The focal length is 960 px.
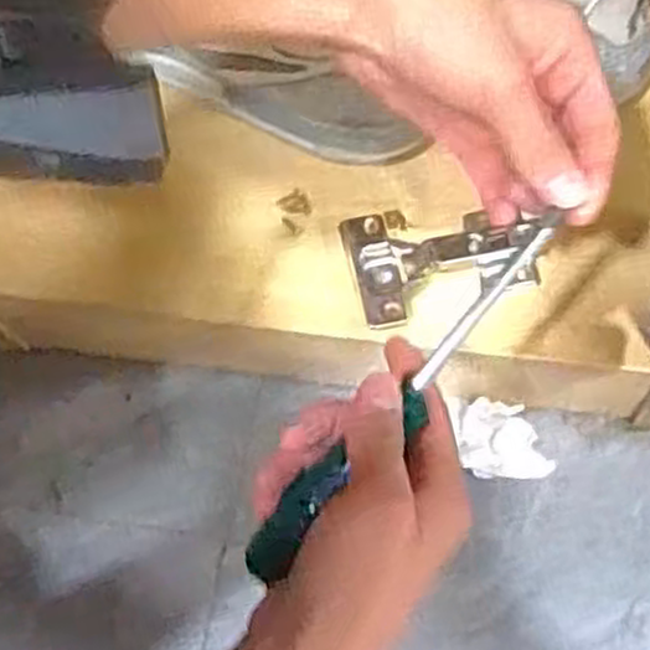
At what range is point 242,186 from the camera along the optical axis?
54.2cm

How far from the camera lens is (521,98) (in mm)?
357

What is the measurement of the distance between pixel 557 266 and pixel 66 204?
263 millimetres

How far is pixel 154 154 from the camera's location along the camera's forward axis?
0.32m

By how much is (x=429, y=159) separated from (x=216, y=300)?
0.458ft

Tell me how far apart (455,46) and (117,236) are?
24.5 centimetres

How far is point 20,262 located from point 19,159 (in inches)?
9.33

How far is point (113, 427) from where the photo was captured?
0.61 metres

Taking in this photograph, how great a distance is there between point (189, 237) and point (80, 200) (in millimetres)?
60

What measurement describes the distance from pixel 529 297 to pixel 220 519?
0.757ft

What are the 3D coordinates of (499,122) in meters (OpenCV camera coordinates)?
(0.067, -0.076, 0.365)

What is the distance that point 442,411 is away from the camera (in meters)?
0.40

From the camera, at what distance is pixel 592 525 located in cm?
55.3

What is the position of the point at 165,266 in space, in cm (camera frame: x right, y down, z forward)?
(-8.3, -3.0, 52.9)

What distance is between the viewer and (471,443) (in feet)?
1.86

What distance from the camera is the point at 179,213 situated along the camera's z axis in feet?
1.76

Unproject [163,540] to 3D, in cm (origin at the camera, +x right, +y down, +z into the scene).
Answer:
(-9.5, 13.0, 58.4)

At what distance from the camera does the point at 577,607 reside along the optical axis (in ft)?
1.76
